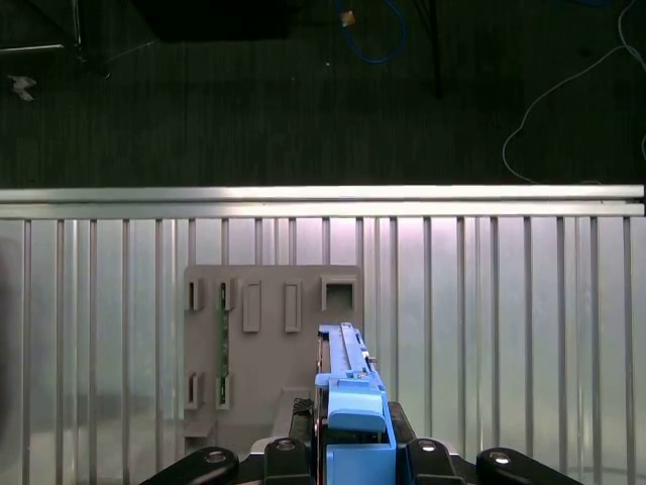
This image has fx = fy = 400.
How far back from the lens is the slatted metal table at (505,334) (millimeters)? 470 millimeters.
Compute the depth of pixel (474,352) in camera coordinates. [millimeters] 469 millimeters.
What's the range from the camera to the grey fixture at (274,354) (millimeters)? 459 millimeters.
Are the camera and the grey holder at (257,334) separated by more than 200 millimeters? Yes.
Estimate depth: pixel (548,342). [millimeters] 469 millimeters.
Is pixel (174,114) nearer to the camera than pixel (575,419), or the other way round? Pixel (575,419).
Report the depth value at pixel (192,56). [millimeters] 1272 millimeters.
